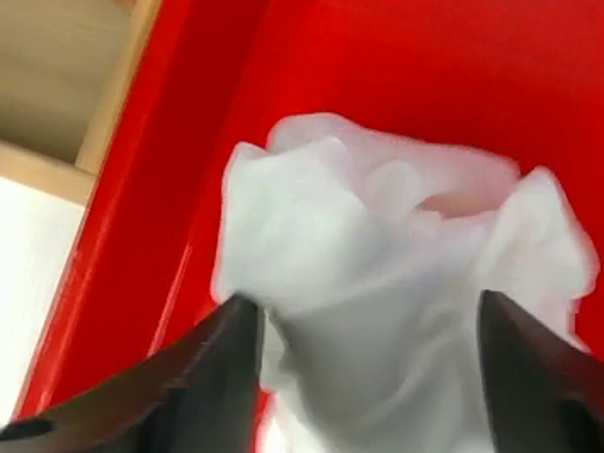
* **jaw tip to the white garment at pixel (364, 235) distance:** 0.6 in
